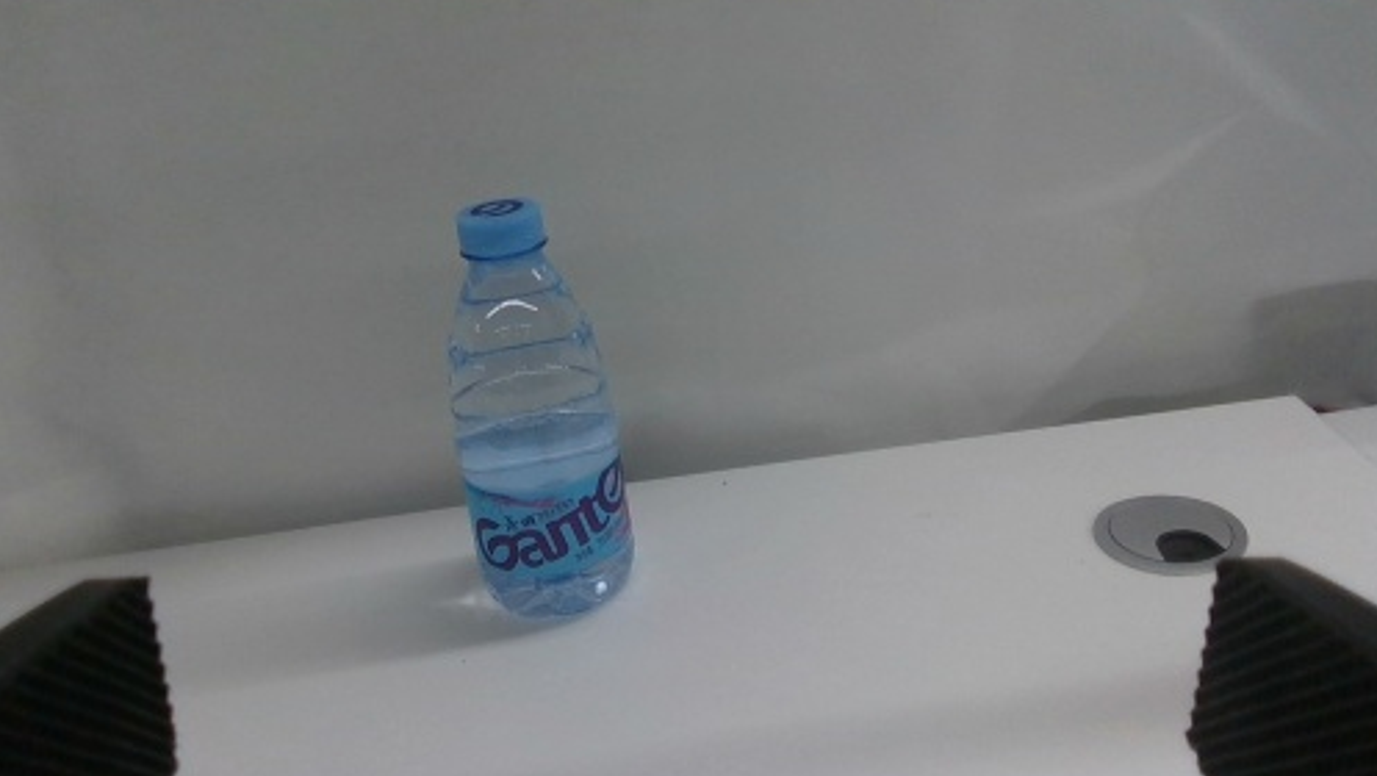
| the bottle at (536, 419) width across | 0.060m |
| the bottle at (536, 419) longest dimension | 0.168m |
